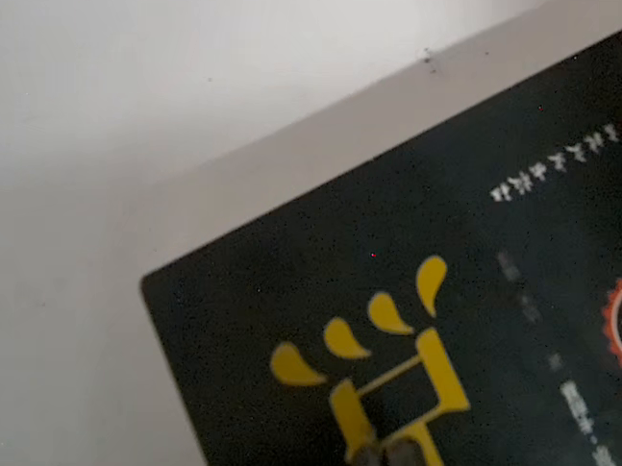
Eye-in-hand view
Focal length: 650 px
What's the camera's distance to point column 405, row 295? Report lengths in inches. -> The depth is 3.9 inches.
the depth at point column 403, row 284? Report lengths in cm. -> Approximately 9.9 centimetres.
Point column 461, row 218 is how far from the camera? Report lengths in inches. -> It's 3.9 inches away.
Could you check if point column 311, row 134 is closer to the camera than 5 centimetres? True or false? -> false
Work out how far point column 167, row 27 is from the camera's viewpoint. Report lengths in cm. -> 11.4 centimetres from the camera.
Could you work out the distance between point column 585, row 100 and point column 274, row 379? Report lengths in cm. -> Around 6.3 centimetres, point to point.
